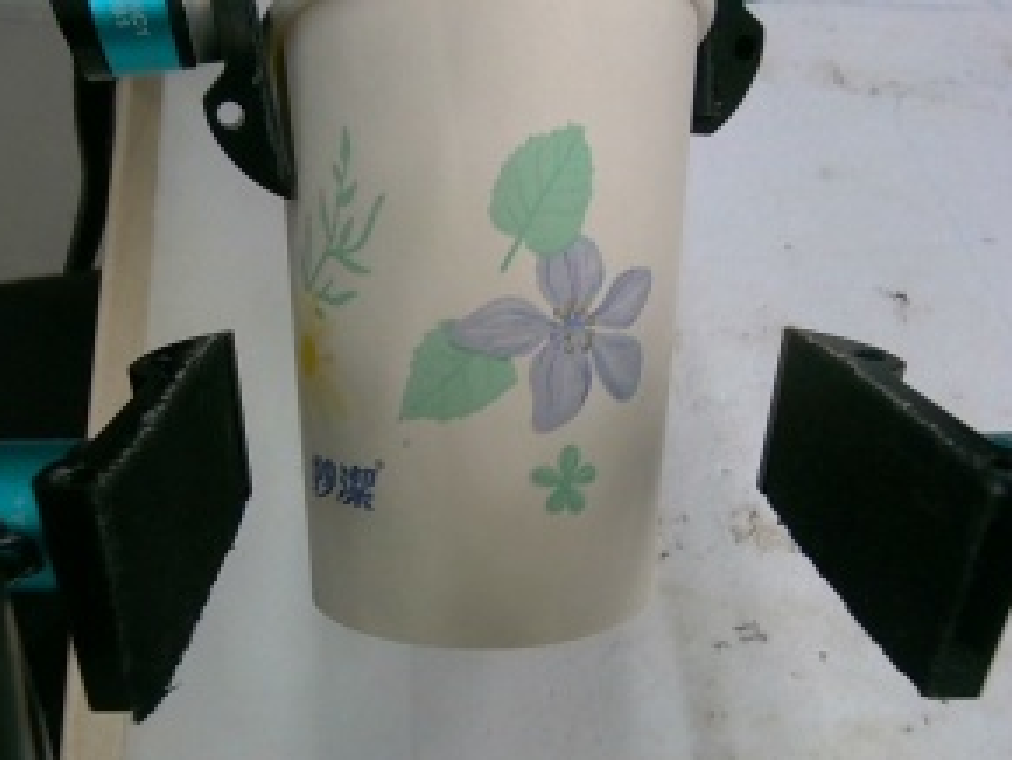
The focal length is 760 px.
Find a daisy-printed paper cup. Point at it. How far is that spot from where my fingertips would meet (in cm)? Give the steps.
Where the fingertips would meet: pixel (505, 463), depth ≈ 11.2 cm
Daisy-printed paper cup: pixel (491, 113), depth ≈ 7.6 cm
Ahead = object depth - fingertip depth = 7.6 - 11.2 = -3.6 cm
Right of the fingertips ≈ -0.4 cm
Down from the fingertips ≈ -3.7 cm
Straight-line distance = √(ahead² + right² + down²) = √((-3.6)² + (-0.4)² + (-3.7)²) = 5.2 cm
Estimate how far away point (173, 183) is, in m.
0.25
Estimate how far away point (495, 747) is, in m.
0.19
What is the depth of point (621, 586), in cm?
9.2
